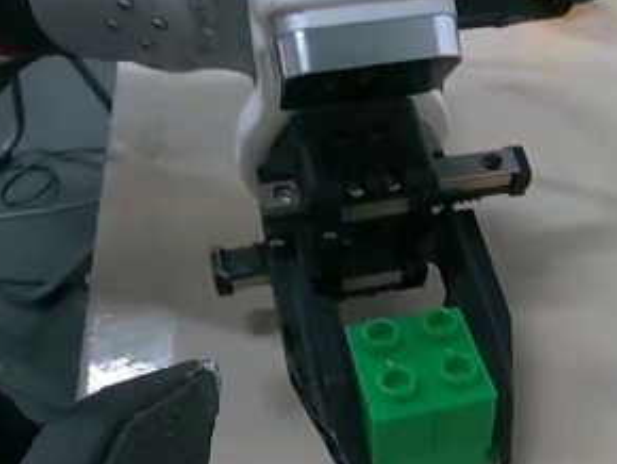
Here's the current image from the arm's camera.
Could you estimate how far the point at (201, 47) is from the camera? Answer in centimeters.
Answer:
27.9 centimeters
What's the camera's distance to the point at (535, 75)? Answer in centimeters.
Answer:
35.7 centimeters
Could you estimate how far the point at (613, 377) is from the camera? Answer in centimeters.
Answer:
22.5 centimeters
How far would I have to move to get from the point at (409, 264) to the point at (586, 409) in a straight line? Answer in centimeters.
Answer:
6.4 centimeters
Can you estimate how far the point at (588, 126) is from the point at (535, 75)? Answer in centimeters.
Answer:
4.5 centimeters
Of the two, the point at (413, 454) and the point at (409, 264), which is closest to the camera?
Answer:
the point at (413, 454)
